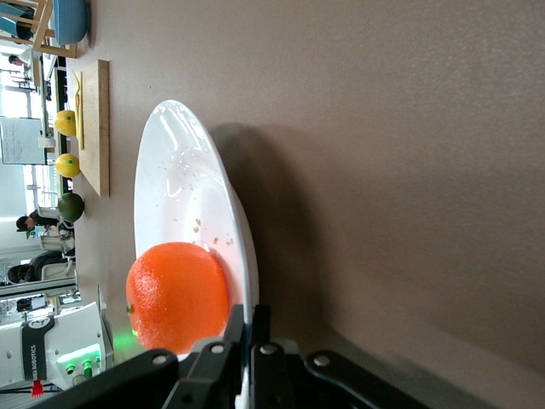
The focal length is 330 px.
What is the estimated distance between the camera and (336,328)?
0.507 feet

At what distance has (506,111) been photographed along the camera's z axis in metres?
0.095

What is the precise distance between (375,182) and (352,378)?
0.073 meters

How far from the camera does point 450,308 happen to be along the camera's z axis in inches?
4.37

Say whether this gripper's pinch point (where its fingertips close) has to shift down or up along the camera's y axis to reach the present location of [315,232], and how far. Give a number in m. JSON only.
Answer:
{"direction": "up", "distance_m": 0.047}

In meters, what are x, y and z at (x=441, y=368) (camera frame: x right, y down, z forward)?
(0.058, 0.057, 0.115)

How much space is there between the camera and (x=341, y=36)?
0.144 m

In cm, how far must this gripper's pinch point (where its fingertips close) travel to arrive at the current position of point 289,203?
6.6

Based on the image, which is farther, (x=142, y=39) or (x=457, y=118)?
(x=142, y=39)

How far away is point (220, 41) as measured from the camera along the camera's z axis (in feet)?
0.762

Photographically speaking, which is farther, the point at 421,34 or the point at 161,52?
the point at 161,52

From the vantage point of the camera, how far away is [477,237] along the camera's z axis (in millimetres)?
103

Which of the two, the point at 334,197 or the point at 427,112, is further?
the point at 334,197

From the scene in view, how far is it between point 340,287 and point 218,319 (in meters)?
0.086

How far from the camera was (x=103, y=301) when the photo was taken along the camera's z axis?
725mm

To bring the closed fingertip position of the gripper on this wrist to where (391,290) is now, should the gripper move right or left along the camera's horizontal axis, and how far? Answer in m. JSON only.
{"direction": "right", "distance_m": 0.057}

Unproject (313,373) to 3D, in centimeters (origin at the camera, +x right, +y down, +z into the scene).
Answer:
(1.2, 5.3, 10.5)

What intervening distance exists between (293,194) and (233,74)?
10.0 cm

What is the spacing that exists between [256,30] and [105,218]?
0.585 meters

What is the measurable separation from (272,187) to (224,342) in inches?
3.66

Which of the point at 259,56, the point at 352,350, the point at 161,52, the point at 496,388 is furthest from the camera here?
the point at 161,52

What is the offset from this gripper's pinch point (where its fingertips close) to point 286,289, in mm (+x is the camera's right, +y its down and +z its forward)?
(17, -13, 19)

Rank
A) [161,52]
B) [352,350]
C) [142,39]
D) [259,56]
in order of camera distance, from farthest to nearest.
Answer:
[142,39], [161,52], [259,56], [352,350]

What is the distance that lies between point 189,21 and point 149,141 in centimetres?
11.0

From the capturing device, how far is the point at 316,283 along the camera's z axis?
16.4cm

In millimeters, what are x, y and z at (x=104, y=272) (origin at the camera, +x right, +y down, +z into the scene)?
(-364, 142, 700)

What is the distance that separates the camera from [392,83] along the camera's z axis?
0.125 m
